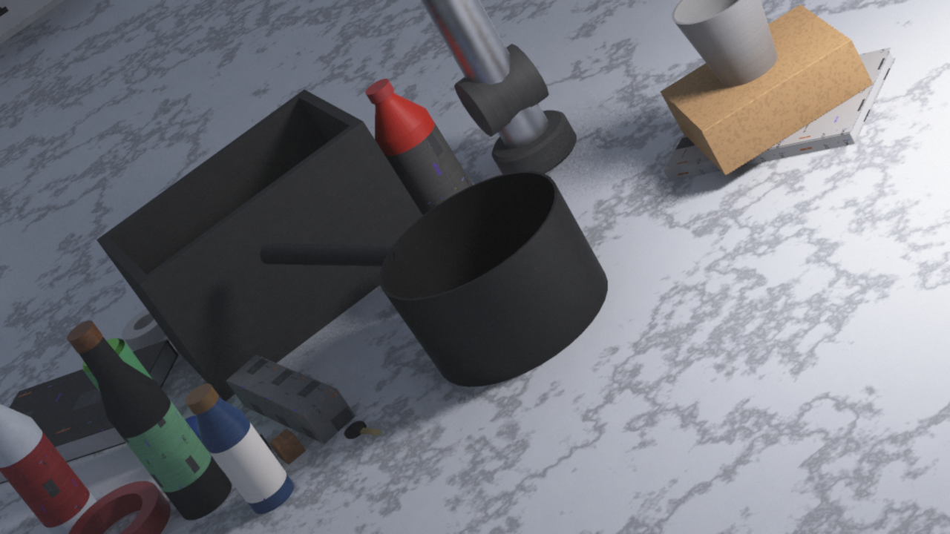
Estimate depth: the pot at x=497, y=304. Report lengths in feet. about 6.3 ft
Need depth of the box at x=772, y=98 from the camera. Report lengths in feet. about 6.7 ft
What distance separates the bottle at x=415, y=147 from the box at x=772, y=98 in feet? about 1.4 ft
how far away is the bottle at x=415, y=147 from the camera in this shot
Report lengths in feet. about 7.5 ft
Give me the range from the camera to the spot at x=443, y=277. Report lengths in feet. about 6.9 ft
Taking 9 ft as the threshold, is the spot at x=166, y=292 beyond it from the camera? no
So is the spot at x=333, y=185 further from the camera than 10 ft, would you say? no
